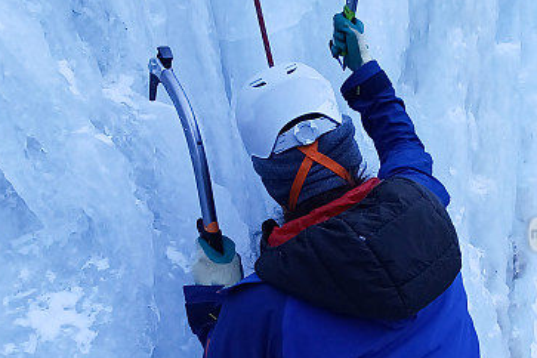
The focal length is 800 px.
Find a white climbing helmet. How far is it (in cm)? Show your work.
Position in the image: (283, 108)
Opposite edges: (238, 127), (333, 90)
Size in pixels = √((333 - 238)² + (127 - 90)²) = 102 px
True size ≈ 20.0 cm
Depth = focal length × true size / size in pixels = 800 × 20.0 / 102 = 156.9 cm
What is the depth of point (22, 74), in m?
1.557
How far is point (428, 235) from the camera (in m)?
1.379
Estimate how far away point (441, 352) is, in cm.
150.1
